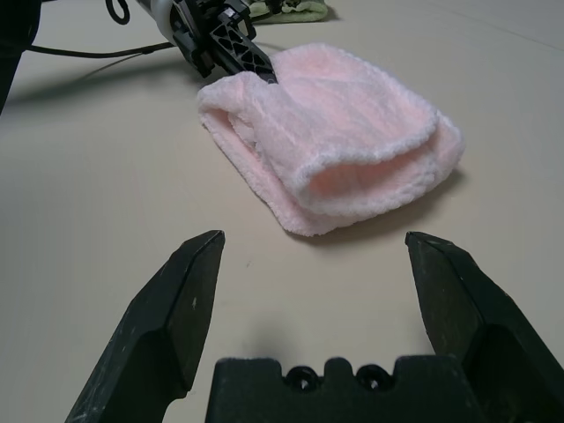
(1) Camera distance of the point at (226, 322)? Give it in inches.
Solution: Approximately 6.4in
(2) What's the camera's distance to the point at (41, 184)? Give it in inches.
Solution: Approximately 9.2in
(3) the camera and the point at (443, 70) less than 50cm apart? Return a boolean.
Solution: True
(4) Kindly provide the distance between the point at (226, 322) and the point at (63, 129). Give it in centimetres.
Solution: Approximately 23.1cm
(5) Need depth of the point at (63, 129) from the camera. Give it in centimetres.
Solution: Approximately 28.5cm
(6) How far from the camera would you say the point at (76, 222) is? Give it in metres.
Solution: Approximately 0.209m
